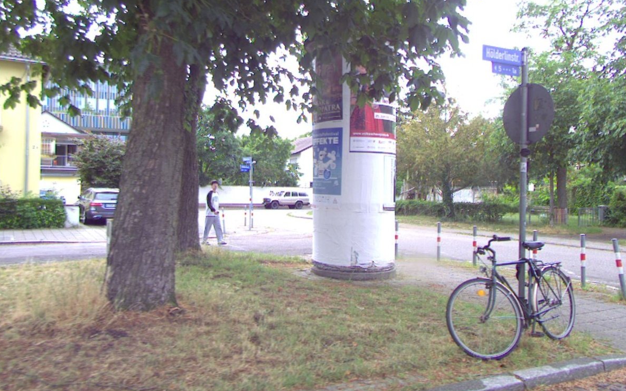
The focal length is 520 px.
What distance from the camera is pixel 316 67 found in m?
8.62

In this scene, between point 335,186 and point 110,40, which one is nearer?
point 110,40

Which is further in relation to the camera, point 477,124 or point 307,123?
point 477,124

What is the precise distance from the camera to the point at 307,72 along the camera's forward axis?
7.11 meters

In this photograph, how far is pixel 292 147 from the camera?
62.5m

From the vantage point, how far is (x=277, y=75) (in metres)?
7.44

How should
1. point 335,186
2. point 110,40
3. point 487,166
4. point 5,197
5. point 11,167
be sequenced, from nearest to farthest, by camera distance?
point 110,40
point 335,186
point 5,197
point 11,167
point 487,166

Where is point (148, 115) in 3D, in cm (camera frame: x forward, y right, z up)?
(508, -165, 76)

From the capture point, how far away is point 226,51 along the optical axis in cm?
455

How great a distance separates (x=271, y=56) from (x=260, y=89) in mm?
488

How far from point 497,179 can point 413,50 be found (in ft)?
67.2

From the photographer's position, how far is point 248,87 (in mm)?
6685

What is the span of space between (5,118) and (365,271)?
19.6 meters

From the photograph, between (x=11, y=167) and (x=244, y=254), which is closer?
(x=244, y=254)

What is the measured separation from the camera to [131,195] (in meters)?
5.00

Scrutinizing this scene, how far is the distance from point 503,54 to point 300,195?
4826 cm

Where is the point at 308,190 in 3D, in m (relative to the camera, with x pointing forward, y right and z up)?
(8.80, -0.08, 0.08)

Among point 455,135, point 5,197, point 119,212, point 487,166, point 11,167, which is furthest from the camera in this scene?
point 455,135

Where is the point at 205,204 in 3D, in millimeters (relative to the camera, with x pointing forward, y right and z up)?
(14918, -3141, -261)

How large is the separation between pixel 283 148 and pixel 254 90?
162 feet

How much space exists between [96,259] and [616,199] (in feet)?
86.7

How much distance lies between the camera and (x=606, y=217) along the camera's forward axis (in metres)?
27.3

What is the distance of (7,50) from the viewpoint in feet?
68.1
